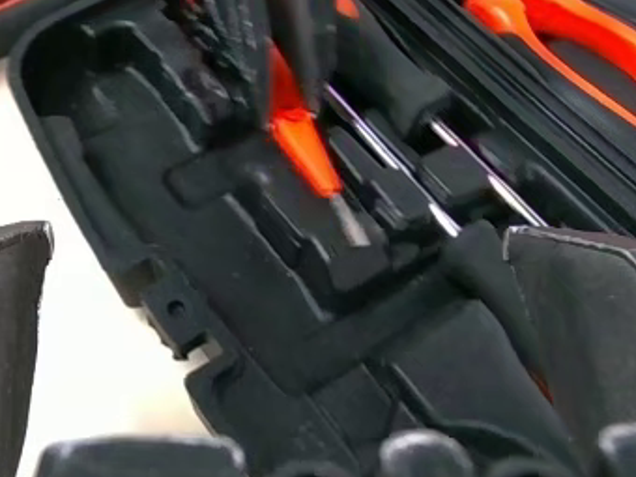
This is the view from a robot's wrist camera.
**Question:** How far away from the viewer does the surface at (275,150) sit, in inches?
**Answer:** The surface at (275,150) is at a depth of 9 in.

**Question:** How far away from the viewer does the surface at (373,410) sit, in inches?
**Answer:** The surface at (373,410) is at a depth of 8 in.

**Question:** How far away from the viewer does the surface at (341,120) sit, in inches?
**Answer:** The surface at (341,120) is at a depth of 9 in.

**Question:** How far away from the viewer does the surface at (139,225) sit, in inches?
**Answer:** The surface at (139,225) is at a depth of 8 in.

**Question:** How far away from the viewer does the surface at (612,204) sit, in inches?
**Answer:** The surface at (612,204) is at a depth of 9 in.

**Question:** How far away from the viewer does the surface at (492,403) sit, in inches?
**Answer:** The surface at (492,403) is at a depth of 7 in.

